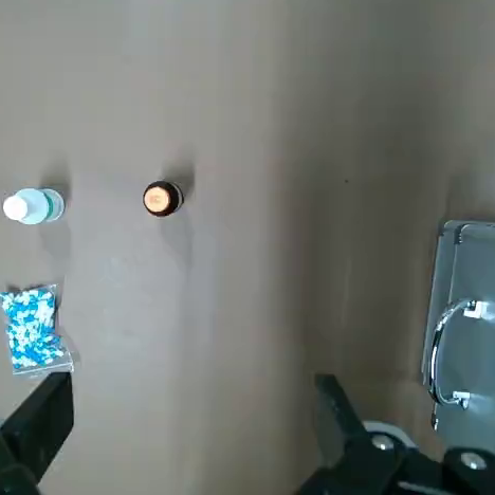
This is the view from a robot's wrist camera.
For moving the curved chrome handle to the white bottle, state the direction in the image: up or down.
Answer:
up
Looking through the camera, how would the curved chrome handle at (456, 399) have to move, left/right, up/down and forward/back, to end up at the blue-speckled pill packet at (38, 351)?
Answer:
left by 50.8 cm, up by 0.0 cm and forward by 19.0 cm
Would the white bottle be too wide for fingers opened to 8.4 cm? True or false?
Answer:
false
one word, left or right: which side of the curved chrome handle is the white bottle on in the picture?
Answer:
left
